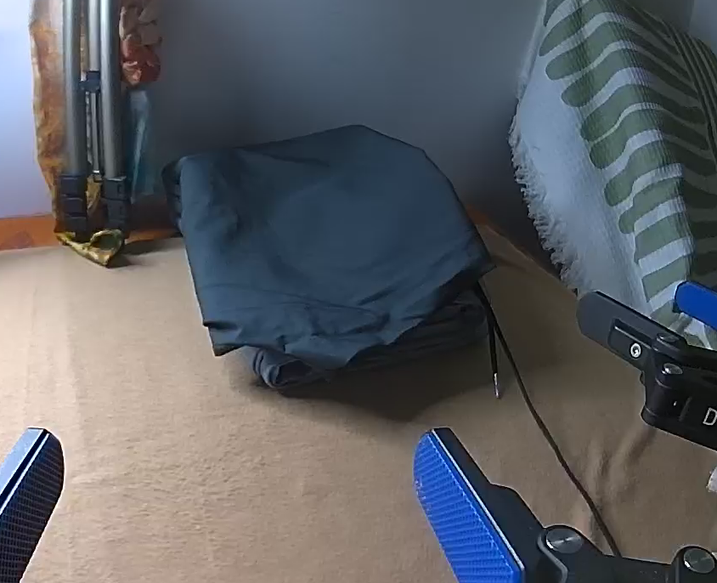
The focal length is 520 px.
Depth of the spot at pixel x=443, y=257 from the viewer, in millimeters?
about 381 millimeters
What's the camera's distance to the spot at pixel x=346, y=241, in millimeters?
about 397 millimeters
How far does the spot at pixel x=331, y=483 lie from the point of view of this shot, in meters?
about 0.30 meters
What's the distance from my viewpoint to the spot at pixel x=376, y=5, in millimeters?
about 502 millimeters
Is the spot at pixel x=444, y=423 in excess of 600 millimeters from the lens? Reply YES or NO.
NO
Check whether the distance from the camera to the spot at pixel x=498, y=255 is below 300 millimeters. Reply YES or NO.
NO
